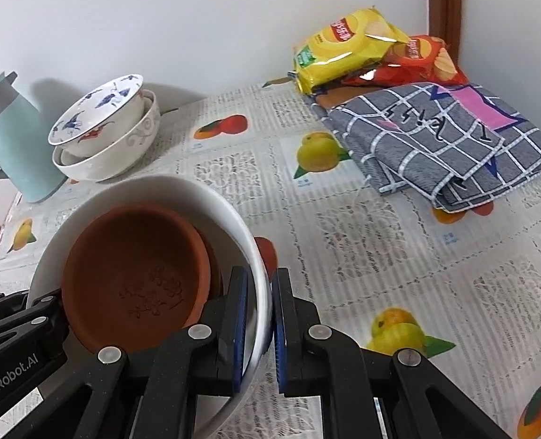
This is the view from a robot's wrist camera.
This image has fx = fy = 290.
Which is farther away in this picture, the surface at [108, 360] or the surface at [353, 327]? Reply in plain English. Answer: Farther: the surface at [353, 327]
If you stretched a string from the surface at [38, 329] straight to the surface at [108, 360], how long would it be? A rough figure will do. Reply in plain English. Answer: Around 5 cm, point to point.
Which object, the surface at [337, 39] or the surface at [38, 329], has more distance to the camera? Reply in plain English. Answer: The surface at [337, 39] is more distant.
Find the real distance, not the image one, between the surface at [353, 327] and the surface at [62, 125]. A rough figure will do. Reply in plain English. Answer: It's about 51 cm.
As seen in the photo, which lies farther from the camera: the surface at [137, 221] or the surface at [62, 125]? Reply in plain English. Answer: The surface at [62, 125] is deeper.
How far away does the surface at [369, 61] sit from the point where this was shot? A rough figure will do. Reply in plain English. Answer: The surface at [369, 61] sits about 36 cm away.
